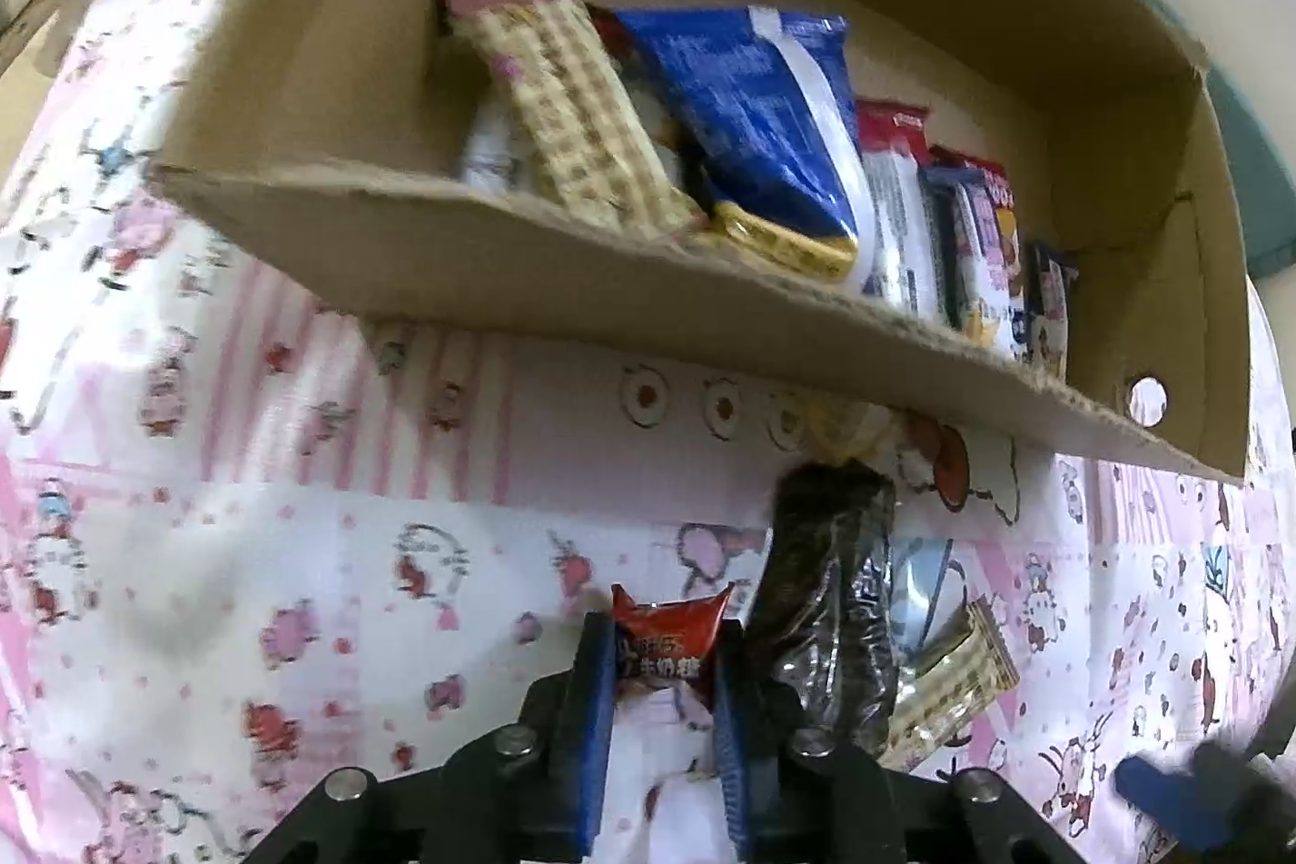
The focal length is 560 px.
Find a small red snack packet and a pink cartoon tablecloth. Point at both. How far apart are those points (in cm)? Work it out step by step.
Small red snack packet: at (671, 665), depth ~ 11.6 cm
Pink cartoon tablecloth: at (292, 547), depth ~ 10.9 cm
Offset in the image plane ~ 9.1 cm
Depth offset = 11.6 - 10.9 = 0.7 cm
Total distance = sqrt(offset in the image plane**2 + depth offset**2) = sqrt(9.1**2 + 0.7**2) = 9.1 cm
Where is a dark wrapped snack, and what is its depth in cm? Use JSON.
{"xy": [833, 600], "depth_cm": 14.4}
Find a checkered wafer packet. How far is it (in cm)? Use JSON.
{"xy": [956, 684], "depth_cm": 15.2}
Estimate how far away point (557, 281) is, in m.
0.073
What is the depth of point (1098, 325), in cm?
18.1
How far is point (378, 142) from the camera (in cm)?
9.6
